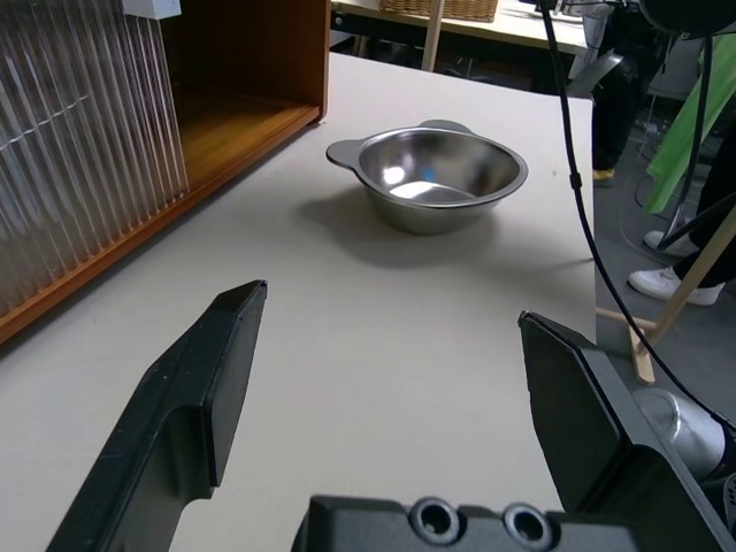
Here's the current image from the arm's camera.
What's the camera depth reading for the surface at (12,285)?
A: 219 millimeters B: 311 millimeters C: 442 millimeters
Answer: A
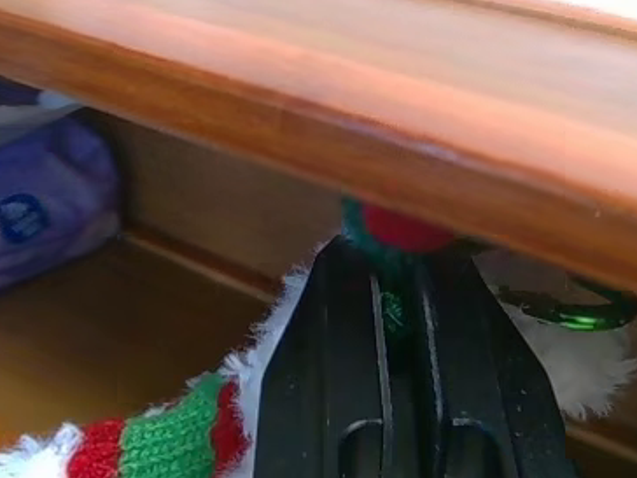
What's the camera depth reading for the surface at (195,251)?
A: 50 millimeters B: 371 millimeters C: 190 millimeters D: 97 millimeters
Answer: B
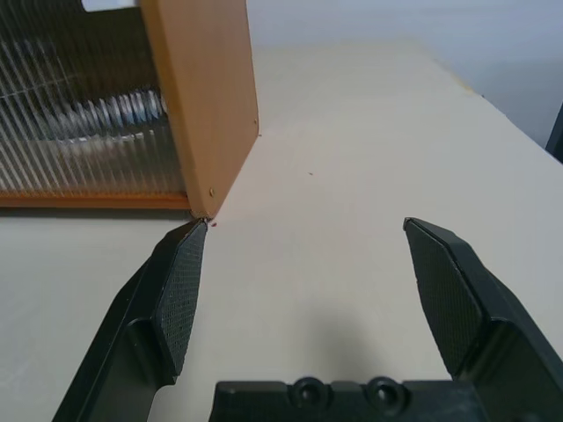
What's the camera depth reading for the surface at (17,121)?
A: 212 millimeters B: 369 millimeters
Answer: A
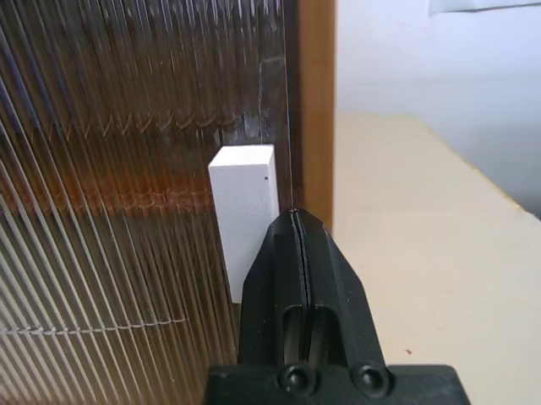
What's the camera depth reading for the surface at (35,179)?
A: 63 millimeters B: 124 millimeters C: 479 millimeters D: 244 millimeters
Answer: B
